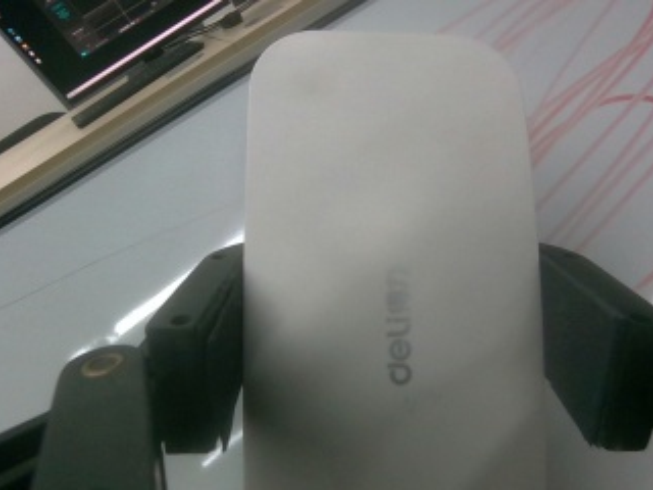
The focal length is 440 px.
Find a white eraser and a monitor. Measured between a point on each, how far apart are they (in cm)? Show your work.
White eraser: at (388, 254), depth ≈ 9.1 cm
Monitor: at (107, 35), depth ≈ 139.0 cm
Gap across the image ≈ 101.6 cm
Depth gap = 139.0 − 9.1 = 129.9 cm
Straight-line distance = √(gap across the image² + depth gap²) = √(101.6² + 129.9²) = 164.9 cm
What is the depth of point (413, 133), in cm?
9.4
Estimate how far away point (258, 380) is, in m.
0.088
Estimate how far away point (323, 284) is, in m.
0.089
